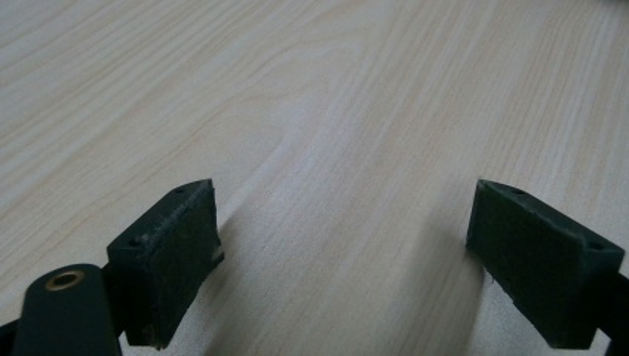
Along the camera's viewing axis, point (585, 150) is 12.0 cm out.
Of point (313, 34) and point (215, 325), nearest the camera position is point (215, 325).
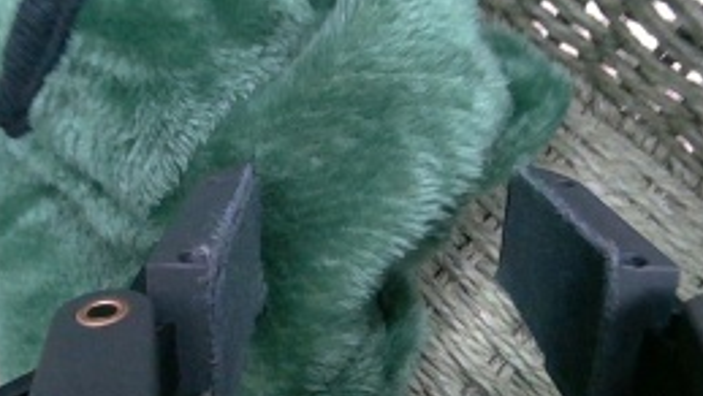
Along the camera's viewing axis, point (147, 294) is 7.2 cm out.
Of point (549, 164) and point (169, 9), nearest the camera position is point (169, 9).
